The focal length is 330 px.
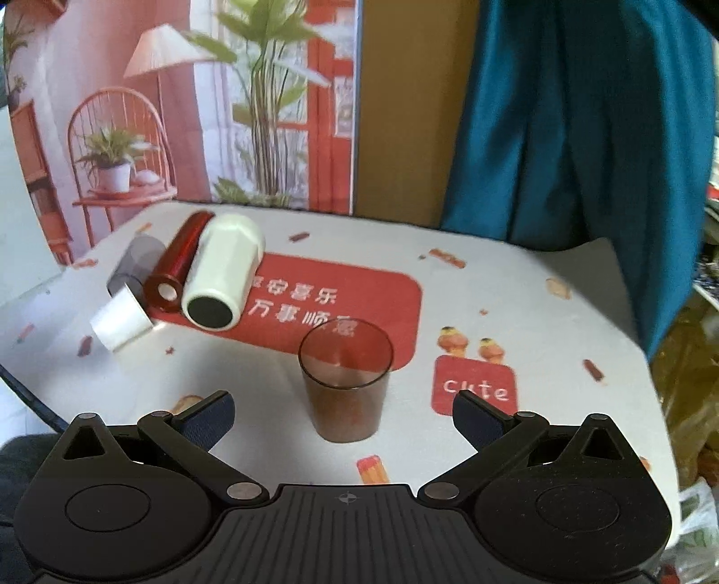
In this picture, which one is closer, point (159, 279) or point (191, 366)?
point (191, 366)

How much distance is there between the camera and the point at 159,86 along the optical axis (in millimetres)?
605

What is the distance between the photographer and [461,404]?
12.3 centimetres

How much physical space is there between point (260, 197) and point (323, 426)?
2.339ft

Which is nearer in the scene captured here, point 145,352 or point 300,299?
point 145,352

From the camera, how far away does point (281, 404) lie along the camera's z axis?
0.31 metres

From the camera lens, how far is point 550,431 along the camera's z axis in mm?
78

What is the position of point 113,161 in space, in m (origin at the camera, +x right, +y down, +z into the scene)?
(-0.678, -0.448, 0.744)

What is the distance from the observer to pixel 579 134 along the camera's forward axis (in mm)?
313

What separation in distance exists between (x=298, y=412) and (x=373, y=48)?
667 millimetres

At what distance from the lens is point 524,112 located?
361 millimetres

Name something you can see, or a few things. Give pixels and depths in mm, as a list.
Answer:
- printed backdrop [179, 112]: 663 mm
- small white cup [120, 325]: 327 mm
- red cup [177, 265]: 387 mm
- teal curtain [574, 134]: 322 mm
- large white cup [224, 273]: 348 mm
- grey translucent cup [134, 265]: 378 mm

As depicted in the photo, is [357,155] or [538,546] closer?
[538,546]

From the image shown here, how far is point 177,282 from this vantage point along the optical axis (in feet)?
1.21

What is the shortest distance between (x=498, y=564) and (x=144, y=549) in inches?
2.12

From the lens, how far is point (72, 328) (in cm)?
36.6

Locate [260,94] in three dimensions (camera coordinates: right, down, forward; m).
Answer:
(-0.192, -0.506, 0.636)

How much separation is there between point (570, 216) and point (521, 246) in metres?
0.11
